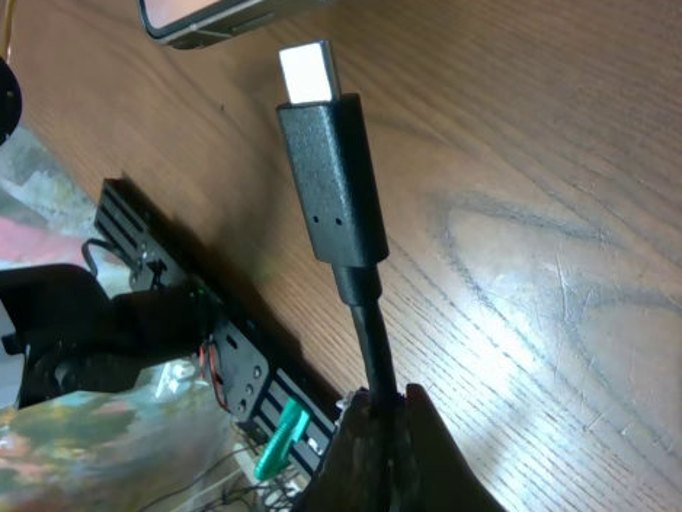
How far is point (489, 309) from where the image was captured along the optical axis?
0.276 meters

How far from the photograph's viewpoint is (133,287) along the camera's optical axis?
47.7cm

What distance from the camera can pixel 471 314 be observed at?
28.3 centimetres

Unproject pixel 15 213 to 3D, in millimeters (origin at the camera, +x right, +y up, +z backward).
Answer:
(-567, 75, -862)

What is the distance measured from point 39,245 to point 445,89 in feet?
2.968

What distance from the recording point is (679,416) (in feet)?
0.716

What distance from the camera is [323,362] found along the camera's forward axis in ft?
1.195

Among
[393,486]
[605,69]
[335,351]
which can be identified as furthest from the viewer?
[335,351]

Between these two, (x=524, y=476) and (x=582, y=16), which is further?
(x=524, y=476)

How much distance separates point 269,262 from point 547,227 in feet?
0.732

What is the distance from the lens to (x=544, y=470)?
0.861 feet

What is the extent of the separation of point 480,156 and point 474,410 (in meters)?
0.155

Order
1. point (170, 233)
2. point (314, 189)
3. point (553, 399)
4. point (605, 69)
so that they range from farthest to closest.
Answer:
point (170, 233) → point (553, 399) → point (605, 69) → point (314, 189)

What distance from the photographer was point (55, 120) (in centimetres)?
61.7

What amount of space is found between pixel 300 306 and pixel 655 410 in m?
0.245

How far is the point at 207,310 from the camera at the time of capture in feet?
1.330

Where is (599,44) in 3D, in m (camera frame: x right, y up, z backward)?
(0.131, 0.107, -0.228)

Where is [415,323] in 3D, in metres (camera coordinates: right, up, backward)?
(0.049, -0.045, -0.310)

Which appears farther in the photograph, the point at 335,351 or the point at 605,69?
the point at 335,351

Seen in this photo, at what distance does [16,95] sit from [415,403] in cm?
19.6

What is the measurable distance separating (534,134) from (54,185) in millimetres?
871

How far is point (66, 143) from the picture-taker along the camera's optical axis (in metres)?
0.606

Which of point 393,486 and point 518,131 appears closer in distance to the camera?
point 393,486
